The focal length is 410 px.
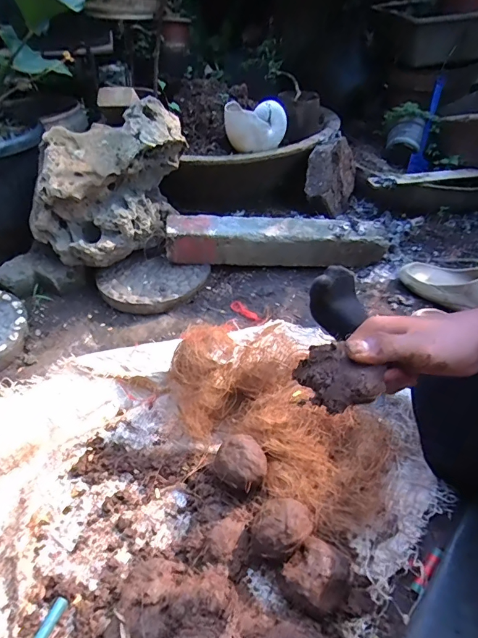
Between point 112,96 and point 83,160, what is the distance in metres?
0.162

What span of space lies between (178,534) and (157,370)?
0.268 meters

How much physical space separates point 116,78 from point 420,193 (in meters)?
1.314

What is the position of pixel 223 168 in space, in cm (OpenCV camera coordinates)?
(-3.8, -35.9, 97.9)

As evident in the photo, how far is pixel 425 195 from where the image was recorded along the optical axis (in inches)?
41.83

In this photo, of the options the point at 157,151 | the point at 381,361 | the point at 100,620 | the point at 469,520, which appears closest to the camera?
the point at 381,361

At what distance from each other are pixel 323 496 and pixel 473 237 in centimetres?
84.3

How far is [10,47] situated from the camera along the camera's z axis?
0.866 metres

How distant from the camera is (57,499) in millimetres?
572

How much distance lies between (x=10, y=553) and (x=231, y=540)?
0.908ft

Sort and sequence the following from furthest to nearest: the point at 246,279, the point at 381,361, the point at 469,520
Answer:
the point at 246,279
the point at 469,520
the point at 381,361

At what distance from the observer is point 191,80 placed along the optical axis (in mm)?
1048

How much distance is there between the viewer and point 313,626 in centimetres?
44.5

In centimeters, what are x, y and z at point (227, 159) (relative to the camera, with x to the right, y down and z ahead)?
(-2.7, -37.5, 96.1)

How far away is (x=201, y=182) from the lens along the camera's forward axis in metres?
1.006

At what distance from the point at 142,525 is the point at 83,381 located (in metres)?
0.283

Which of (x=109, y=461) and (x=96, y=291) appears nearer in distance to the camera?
(x=109, y=461)

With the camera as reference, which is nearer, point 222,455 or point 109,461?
point 222,455

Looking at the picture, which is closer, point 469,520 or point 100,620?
point 100,620

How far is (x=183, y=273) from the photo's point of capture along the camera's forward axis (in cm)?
90.4

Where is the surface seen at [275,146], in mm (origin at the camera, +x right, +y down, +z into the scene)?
(90, -430, 1021)

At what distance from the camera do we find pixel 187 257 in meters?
0.901

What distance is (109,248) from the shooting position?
0.813 m
